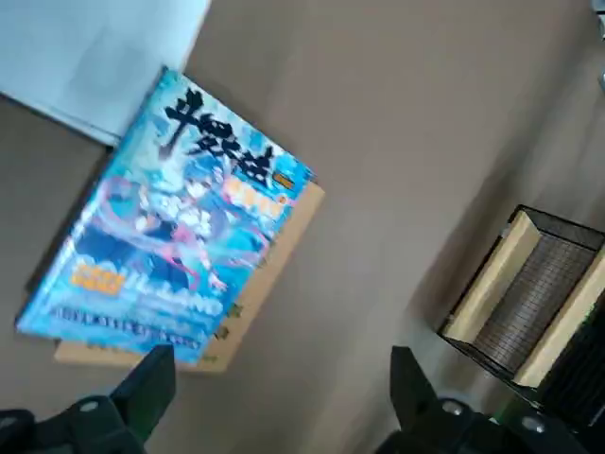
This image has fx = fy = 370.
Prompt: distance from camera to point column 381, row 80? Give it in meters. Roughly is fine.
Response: 0.39m.

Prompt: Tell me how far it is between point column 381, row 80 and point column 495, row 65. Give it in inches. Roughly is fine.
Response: 8in.

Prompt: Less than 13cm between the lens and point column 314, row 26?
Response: No.

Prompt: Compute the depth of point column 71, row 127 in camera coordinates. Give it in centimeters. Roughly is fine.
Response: 25cm.

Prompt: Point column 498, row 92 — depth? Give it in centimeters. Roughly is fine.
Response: 51cm.

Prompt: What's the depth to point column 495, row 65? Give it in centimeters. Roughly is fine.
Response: 49cm.

